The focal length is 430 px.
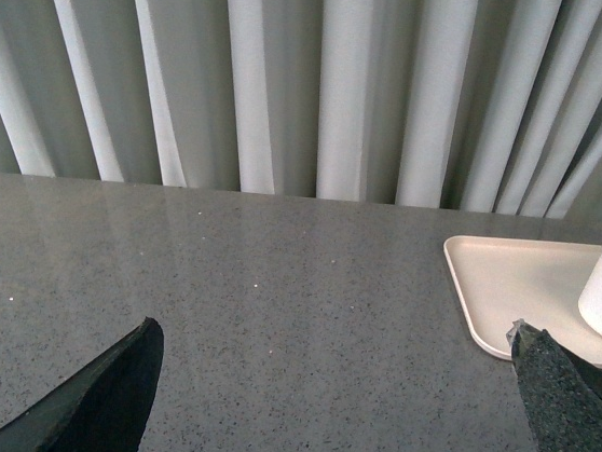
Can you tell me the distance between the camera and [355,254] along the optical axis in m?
0.56

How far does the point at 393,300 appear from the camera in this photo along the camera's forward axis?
483 mm

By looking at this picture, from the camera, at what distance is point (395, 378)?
0.38 metres

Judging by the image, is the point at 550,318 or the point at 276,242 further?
the point at 276,242

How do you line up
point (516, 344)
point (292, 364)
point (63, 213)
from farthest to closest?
point (63, 213)
point (292, 364)
point (516, 344)

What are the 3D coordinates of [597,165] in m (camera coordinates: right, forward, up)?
(0.432, 0.633, 0.088)

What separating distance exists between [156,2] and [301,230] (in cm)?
35.4

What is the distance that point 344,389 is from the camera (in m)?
0.37

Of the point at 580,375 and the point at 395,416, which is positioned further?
the point at 395,416

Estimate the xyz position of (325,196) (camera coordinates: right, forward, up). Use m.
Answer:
(0.040, 0.720, 0.048)

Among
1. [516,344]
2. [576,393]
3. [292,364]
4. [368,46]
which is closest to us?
[576,393]

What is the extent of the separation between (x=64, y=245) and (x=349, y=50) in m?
0.46

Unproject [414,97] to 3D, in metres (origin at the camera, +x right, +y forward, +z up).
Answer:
(0.162, 0.621, 0.182)

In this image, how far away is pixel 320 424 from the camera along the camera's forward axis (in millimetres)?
341

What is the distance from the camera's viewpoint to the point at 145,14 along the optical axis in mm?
568

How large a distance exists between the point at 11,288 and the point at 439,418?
1.558 ft

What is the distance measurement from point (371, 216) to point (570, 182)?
0.985 feet

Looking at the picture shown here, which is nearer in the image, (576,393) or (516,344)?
(576,393)

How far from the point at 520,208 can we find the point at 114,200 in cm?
64.6

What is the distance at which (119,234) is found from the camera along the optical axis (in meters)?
0.59

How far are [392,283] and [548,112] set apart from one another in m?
0.32

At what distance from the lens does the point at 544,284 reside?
518 mm

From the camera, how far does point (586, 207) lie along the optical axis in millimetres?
689
